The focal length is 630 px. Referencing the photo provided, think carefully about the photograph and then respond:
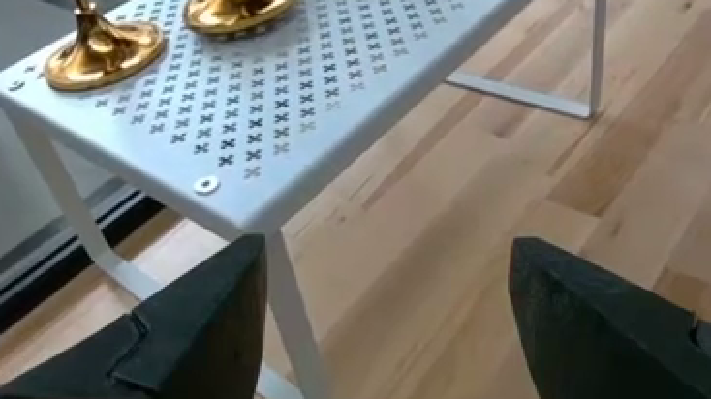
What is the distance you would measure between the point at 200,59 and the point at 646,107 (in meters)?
0.34

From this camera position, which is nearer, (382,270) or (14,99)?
(14,99)

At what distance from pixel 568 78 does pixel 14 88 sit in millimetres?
432

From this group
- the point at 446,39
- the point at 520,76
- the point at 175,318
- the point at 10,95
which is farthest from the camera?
the point at 520,76

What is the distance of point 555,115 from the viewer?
500 mm

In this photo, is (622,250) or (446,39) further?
(622,250)

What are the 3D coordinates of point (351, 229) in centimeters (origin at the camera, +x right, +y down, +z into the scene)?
(-0.3, 2.0, 44.3)

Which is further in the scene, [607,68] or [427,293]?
[607,68]

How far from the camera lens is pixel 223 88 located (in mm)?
302

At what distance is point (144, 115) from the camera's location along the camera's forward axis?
0.966 feet

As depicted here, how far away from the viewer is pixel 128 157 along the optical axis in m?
0.27

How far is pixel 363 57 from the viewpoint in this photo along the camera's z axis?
30.1cm

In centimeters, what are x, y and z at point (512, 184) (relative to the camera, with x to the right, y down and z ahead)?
(11.0, -1.1, 44.8)

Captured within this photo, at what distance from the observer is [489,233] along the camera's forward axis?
41.7cm

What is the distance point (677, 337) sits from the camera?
0.234 ft

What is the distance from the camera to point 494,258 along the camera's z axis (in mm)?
401

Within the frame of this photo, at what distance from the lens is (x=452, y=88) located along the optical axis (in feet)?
1.82

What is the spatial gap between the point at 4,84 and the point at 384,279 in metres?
0.26

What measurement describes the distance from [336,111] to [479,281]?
0.563ft

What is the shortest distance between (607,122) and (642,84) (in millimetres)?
68

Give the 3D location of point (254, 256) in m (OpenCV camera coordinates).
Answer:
(-0.015, 0.009, 0.095)

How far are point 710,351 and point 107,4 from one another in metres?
3.68

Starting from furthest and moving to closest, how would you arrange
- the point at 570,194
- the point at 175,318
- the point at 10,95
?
the point at 570,194 → the point at 10,95 → the point at 175,318
